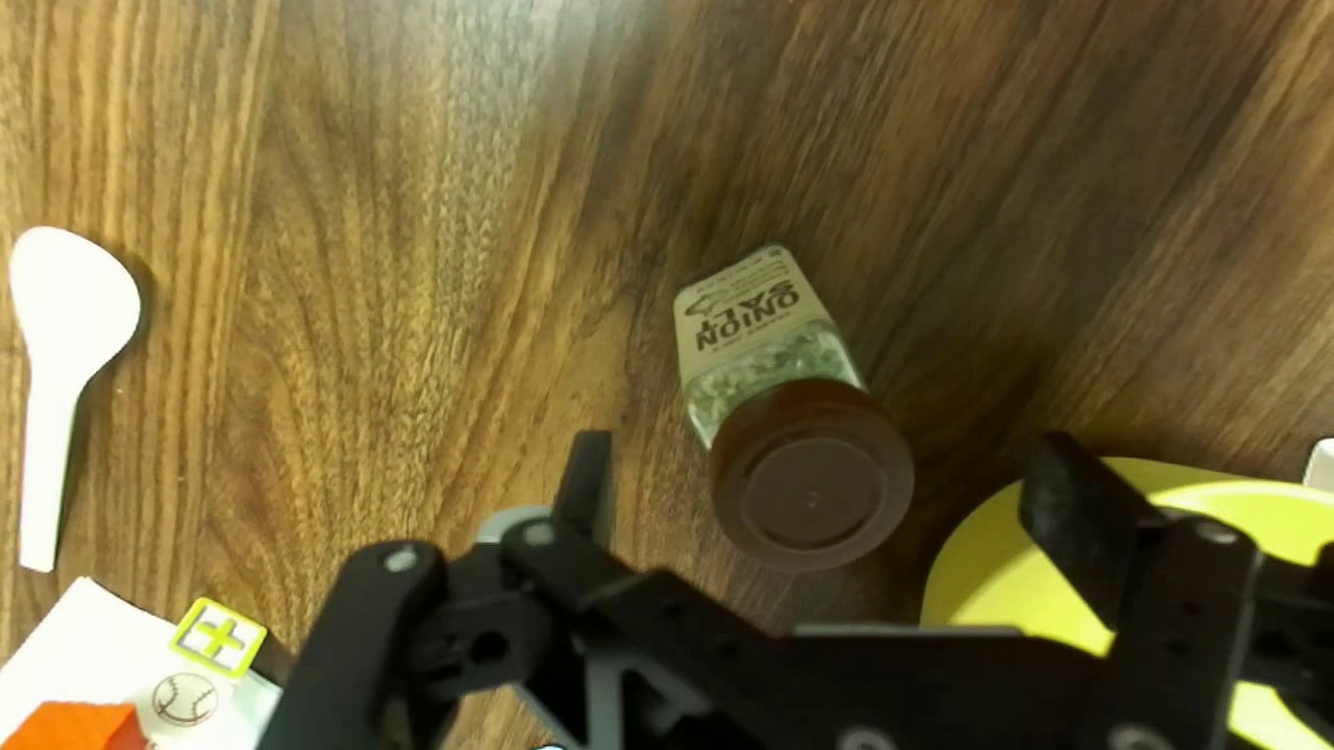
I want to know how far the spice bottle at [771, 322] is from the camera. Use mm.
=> 191 mm
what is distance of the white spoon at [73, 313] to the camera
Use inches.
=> 9.6 in
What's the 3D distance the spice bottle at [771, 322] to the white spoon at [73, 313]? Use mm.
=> 222 mm
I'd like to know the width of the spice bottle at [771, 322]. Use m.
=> 0.038 m
